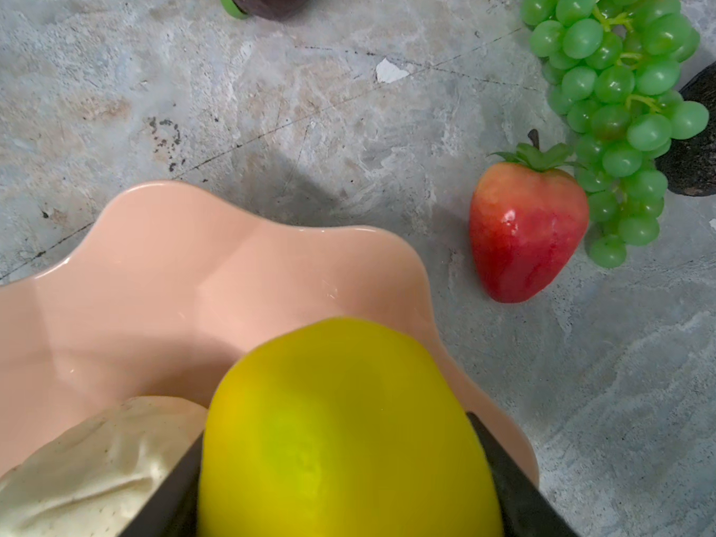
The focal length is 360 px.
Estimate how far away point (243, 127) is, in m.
0.207
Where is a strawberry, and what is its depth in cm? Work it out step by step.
Position in the image: (525, 230)
Edge pixels: (486, 170), (565, 264)
Apparent size = √((565 − 486)² + (264 − 170)²) = 123 px
True size ≈ 6.1 cm
Depth = focal length × true size / apparent size = 360 × 6.1 / 123 = 17.9 cm
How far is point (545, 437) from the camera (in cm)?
21.2
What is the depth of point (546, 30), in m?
0.203
